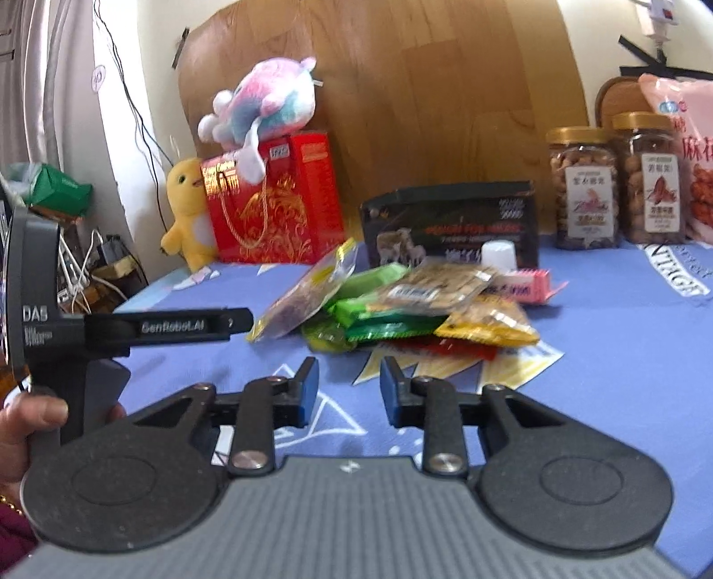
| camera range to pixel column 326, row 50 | 453 mm |
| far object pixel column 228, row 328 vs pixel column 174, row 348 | pixel column 174, row 348 |
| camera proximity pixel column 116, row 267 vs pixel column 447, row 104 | pixel column 447, row 104 |
